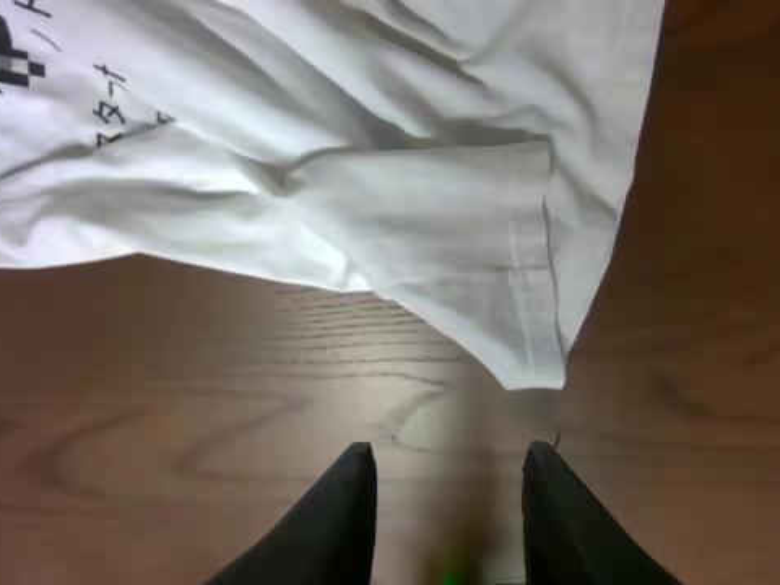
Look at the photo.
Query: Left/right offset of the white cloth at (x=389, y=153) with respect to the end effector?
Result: I'd say 3.2cm to the left.
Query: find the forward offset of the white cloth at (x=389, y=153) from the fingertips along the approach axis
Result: That'd be 19.3cm.
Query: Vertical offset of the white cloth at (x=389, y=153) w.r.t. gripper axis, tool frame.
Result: Around 2.4cm up, I think.
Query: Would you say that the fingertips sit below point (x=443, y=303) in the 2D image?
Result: Yes.
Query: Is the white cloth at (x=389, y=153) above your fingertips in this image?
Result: Yes.
